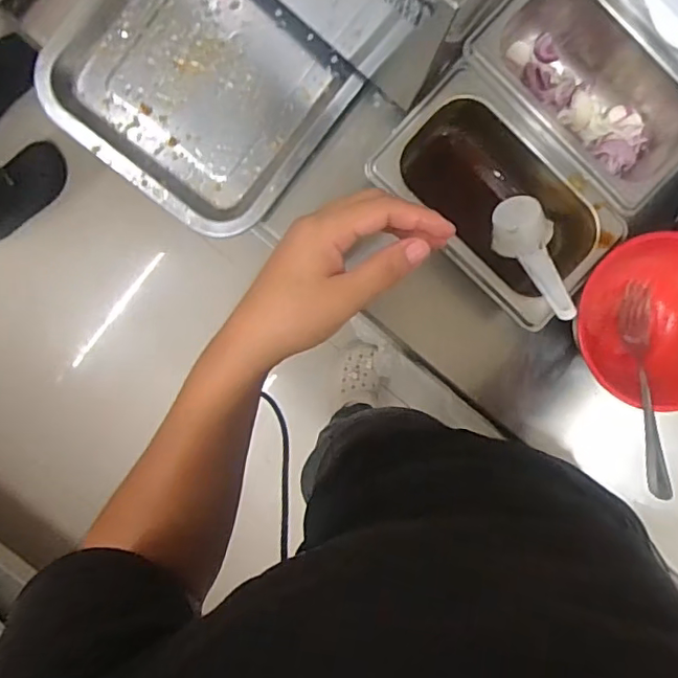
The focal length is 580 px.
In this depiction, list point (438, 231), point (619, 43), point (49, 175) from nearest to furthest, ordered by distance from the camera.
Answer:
1. point (438, 231)
2. point (619, 43)
3. point (49, 175)

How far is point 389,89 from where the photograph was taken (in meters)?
0.474

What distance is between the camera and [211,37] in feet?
1.518

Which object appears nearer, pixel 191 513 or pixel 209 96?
pixel 191 513

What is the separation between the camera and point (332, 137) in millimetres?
472

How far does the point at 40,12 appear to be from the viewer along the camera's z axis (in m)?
0.459

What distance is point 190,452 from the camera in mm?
340

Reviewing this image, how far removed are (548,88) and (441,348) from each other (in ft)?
1.331

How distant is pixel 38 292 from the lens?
140.7cm

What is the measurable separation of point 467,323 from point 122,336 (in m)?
1.147

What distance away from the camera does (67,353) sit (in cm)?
154.9

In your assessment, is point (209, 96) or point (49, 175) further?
point (49, 175)

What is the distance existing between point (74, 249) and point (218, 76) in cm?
107.1

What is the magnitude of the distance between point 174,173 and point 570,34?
332mm

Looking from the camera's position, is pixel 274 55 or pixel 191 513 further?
pixel 274 55

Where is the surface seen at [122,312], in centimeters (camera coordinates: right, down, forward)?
(-59.8, -7.4, 161.9)

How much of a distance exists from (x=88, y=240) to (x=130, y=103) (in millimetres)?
1032

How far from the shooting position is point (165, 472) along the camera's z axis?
1.146ft

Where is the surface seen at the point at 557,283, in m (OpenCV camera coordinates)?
(0.155, -0.040, 0.415)

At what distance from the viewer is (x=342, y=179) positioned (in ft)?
1.589

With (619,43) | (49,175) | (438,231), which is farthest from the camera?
(49,175)

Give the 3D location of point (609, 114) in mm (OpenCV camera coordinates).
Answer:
(215, -178, 464)

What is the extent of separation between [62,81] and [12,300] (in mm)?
1072
